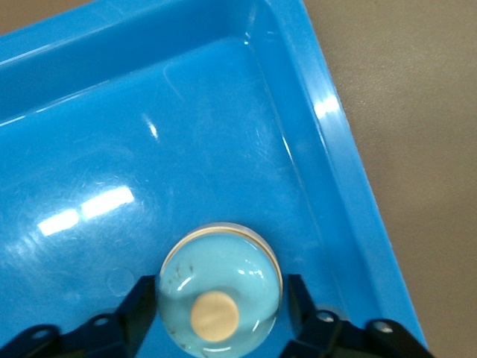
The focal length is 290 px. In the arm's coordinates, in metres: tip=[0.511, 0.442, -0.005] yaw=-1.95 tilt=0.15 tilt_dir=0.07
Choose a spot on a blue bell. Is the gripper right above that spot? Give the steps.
Blue bell: at (219, 288)
Going straight down, the gripper lands at: (221, 285)
Error right in the picture ≈ 0.005 m
Error up in the picture ≈ 0.016 m
Picture right, in the arm's axes = (cos(yaw), sin(yaw)) = (cos(-1.95), sin(-1.95)) = (-0.370, -0.929)
Picture up, in the arm's axes = (-sin(yaw), cos(yaw)) = (0.929, -0.370)
Move = error right * picture right + error up * picture up = 0.005 * (-0.370, -0.929) + 0.016 * (0.929, -0.370) = (0.013, -0.011) m
Target = tip + move = (0.511, 0.442) + (0.013, -0.011) = (0.524, 0.431) m
Distance to move = sqrt(0.013^2 + (-0.011)^2) = 0.017 m
Lined up (within 0.02 m)? 0.017 < 0.02, so yes
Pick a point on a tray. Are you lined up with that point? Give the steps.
Tray: at (89, 179)
Going straight down, the gripper lands at: (221, 285)
Error right in the picture ≈ -0.074 m
Error up in the picture ≈ 0.061 m
Picture right, in the arm's axes = (cos(yaw), sin(yaw)) = (cos(-1.95), sin(-1.95)) = (-0.370, -0.929)
Picture up, in the arm's axes = (-sin(yaw), cos(yaw)) = (0.929, -0.370)
Move = error right * picture right + error up * picture up = -0.074 * (-0.370, -0.929) + 0.061 * (0.929, -0.370) = (0.084, 0.046) m
Target = tip + move = (0.511, 0.442) + (0.084, 0.046) = (0.595, 0.488) m
Distance to move = sqrt(0.084^2 + 0.046^2) = 0.096 m
Lined up (within 0.02 m)? 0.096 >= 0.02, so no
